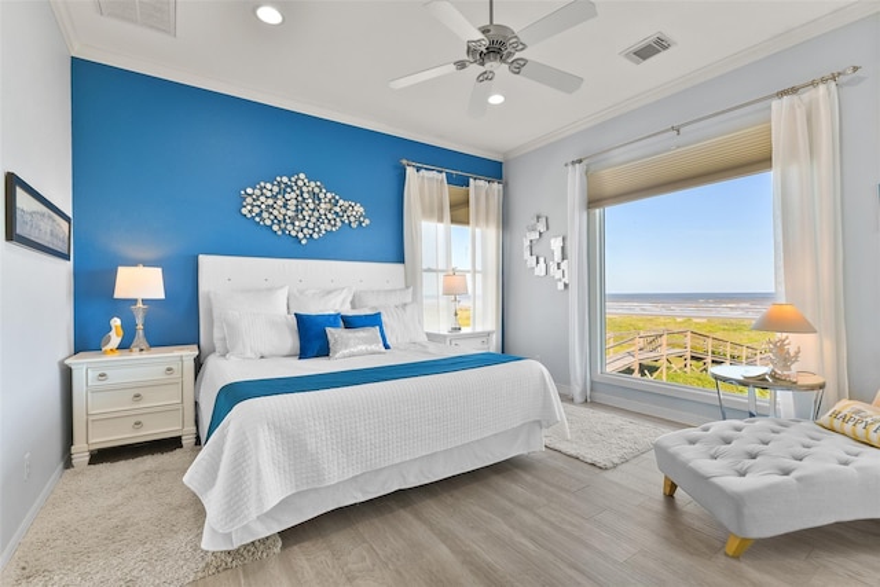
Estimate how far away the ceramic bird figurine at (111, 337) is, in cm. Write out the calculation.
Endpoints: (118, 317), (104, 353)
Actual size: about 27.2 cm
Apparent size = sqrt((118 - 104)^2 + (353 - 317)^2) = 39 px
Focal length: about 400 px
Depth = focal length * actual size / apparent size = 400 * 27.2 / 39 = 279.0 cm
